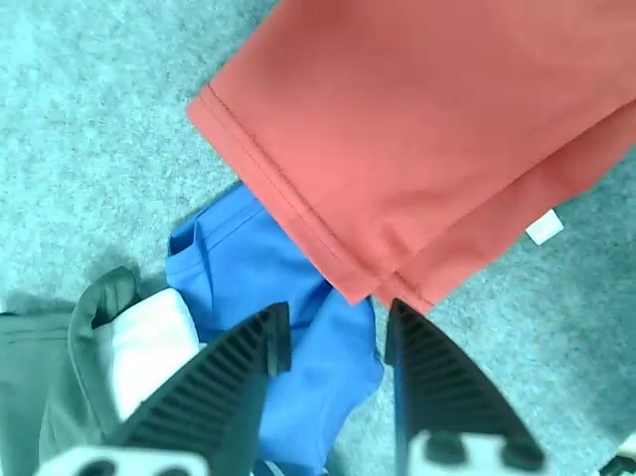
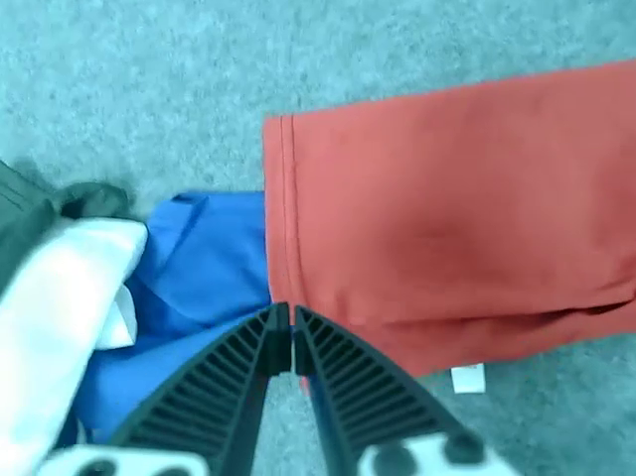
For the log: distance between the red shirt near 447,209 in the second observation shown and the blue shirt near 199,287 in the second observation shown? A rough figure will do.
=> Approximately 145 millimetres
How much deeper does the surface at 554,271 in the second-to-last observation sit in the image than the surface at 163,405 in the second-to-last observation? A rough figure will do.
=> Approximately 135 millimetres
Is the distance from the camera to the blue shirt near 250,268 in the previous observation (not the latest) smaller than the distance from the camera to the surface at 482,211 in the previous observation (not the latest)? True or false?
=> False
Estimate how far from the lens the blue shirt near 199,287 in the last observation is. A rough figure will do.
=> Approximately 256 millimetres
